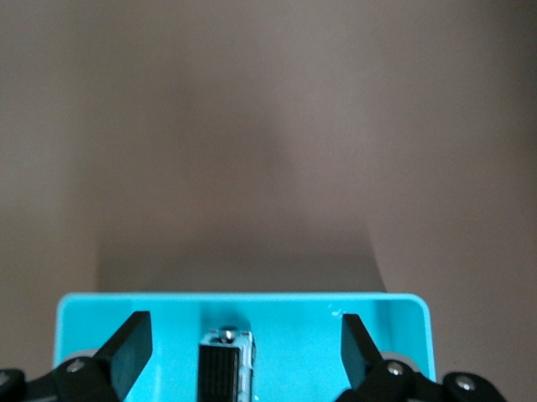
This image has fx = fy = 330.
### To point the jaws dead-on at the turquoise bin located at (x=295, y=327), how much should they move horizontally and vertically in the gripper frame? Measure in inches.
1.6in right, then 4.2in down.

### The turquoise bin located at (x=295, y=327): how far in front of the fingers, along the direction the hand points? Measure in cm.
19.5cm.

